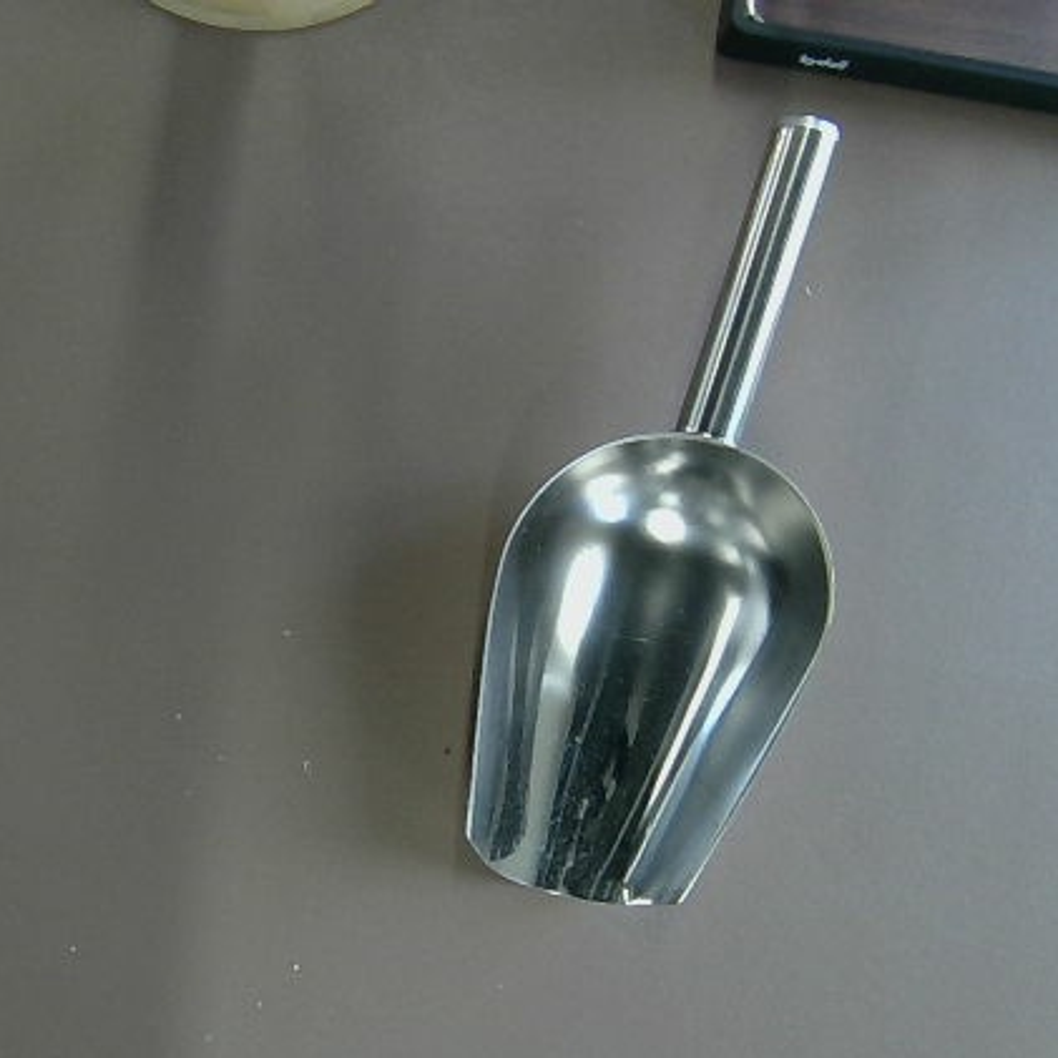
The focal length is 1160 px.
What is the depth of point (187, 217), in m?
0.376
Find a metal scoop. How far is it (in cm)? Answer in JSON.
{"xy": [659, 604], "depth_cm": 35.0}
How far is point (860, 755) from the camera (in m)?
0.374
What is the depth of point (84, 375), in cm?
37.3
